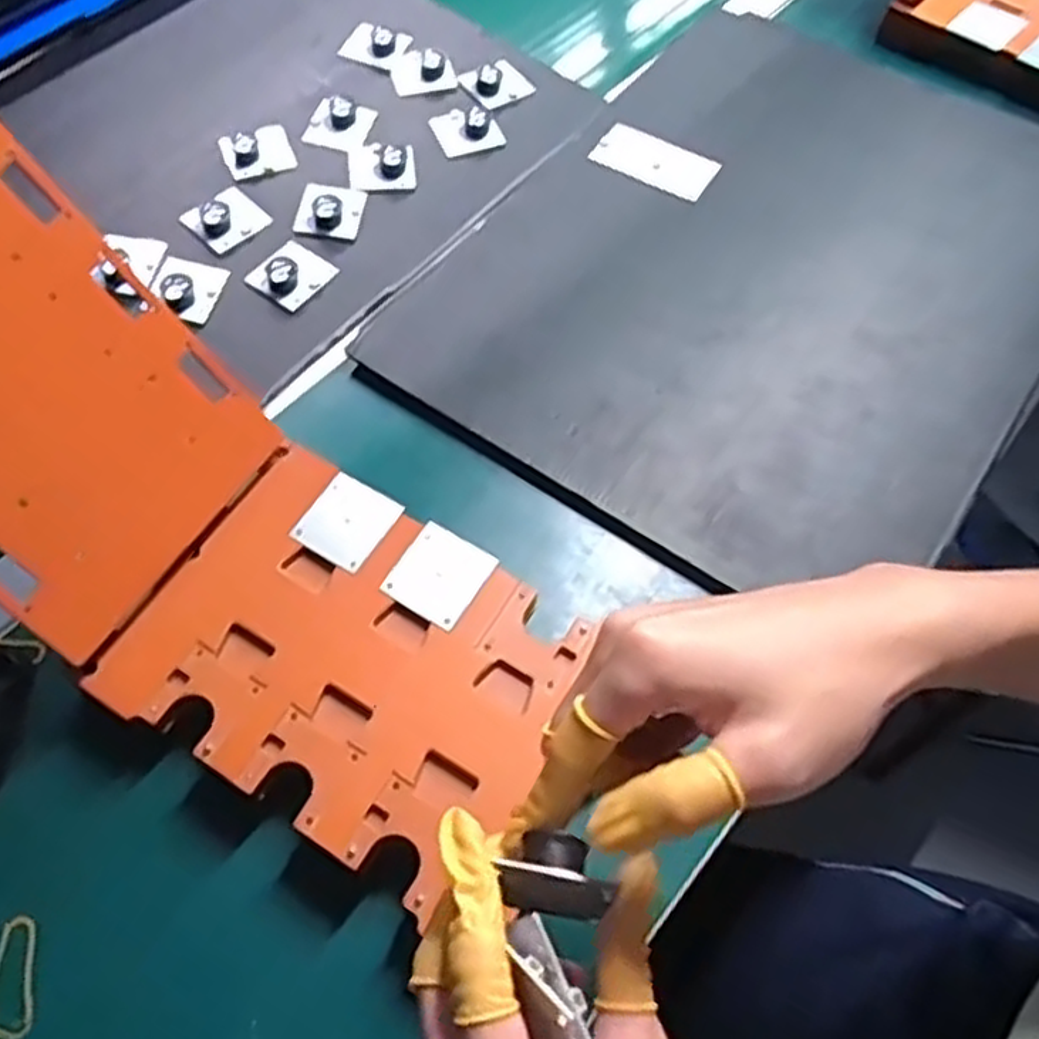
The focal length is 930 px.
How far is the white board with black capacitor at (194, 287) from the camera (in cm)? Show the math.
Edge pixels: (157, 273), (217, 303)
Real span ≈ 4.6 cm
Span in pixels = sqrt((217 - 157)^2 + (303 - 273)^2) = 67 px
Distance = focal length * real span / span in pixels = 930 * 4.6 / 67 = 63.9 cm
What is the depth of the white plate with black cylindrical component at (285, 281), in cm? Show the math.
Edge pixels: (244, 280), (337, 268)
Real span ≈ 6.5 cm
Span in pixels = sqrt((337 - 244)^2 + (280 - 268)^2) = 94 px
Distance = focal length * real span / span in pixels = 930 * 6.5 / 94 = 64.3 cm
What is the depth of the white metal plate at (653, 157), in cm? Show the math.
Edge pixels: (599, 139), (709, 184)
Real span ≈ 9.1 cm
Span in pixels = sqrt((709 - 599)^2 + (184 - 139)^2) = 119 px
Distance = focal length * real span / span in pixels = 930 * 9.1 / 119 = 71.1 cm
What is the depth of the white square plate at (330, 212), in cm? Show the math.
Edge pixels: (298, 208), (362, 218)
Real span ≈ 4.7 cm
Span in pixels = sqrt((362 - 298)^2 + (218 - 208)^2) = 65 px
Distance = focal length * real span / span in pixels = 930 * 4.7 / 65 = 67.2 cm
